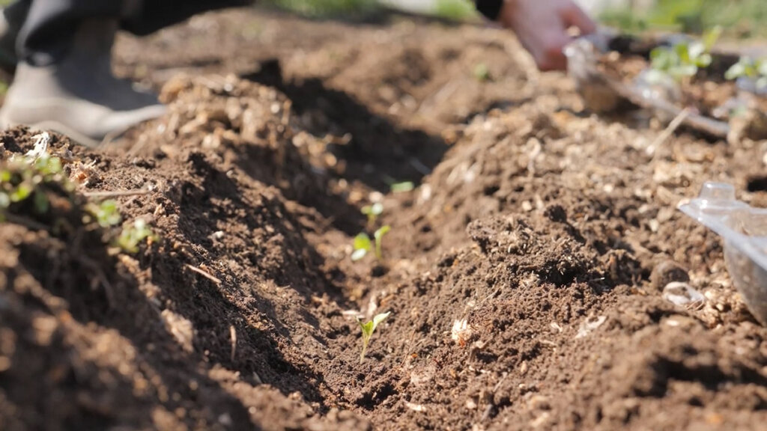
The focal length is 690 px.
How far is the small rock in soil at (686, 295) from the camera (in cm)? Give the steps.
Endpoints: (667, 284), (702, 303)
True size ~ 11.7 cm
Size in the image = sqrt((702 - 667)**2 + (303 - 284)**2) = 40 px
Distance = focal length * true size / size in the image = 690 * 11.7 / 40 = 201.8 cm
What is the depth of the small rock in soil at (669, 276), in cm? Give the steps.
Endpoints: (650, 281), (686, 269)
True size ~ 11.5 cm
Size in the image = sqrt((686 - 650)**2 + (281 - 269)**2) = 38 px
Distance = focal length * true size / size in the image = 690 * 11.5 / 38 = 208.8 cm
